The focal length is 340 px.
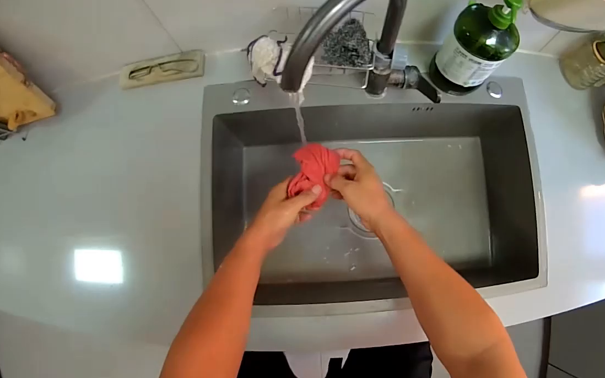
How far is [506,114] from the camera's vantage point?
62.1 cm

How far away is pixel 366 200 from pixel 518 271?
36.8 cm

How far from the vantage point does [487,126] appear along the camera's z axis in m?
0.705

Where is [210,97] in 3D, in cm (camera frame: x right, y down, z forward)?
(-18.1, -17.9, 63.2)

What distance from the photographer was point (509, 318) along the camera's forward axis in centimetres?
111.6

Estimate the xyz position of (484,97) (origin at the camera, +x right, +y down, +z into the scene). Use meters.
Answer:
(0.366, -0.187, 0.595)

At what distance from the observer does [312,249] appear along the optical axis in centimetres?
77.6

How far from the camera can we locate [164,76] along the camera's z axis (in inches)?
24.39

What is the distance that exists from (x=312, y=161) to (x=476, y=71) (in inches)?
12.59

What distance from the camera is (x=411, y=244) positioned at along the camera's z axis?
0.451 metres

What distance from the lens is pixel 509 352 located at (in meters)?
0.307

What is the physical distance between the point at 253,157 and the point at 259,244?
372 millimetres

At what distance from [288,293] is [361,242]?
207mm

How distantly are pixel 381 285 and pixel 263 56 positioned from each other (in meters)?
0.547

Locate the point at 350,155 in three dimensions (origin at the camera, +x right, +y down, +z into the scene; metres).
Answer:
(0.081, -0.057, 0.569)

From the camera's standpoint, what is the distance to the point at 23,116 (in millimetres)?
579

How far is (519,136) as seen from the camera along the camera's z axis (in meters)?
0.589
